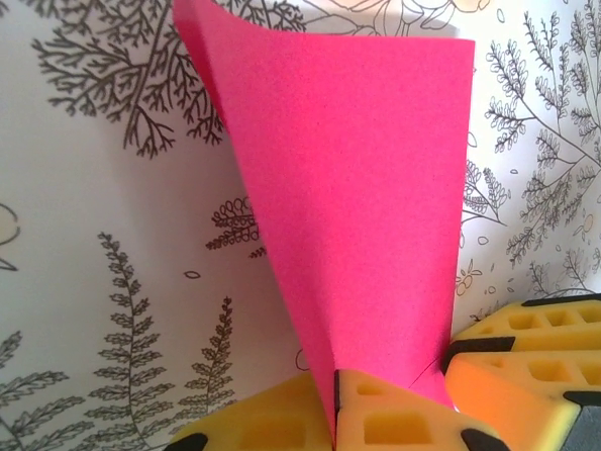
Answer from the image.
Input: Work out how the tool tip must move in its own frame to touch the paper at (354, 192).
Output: right 0.5 centimetres / up 4.2 centimetres / forward 2.1 centimetres
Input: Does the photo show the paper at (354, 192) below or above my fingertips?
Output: above
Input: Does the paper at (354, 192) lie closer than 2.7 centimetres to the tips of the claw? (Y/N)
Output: N
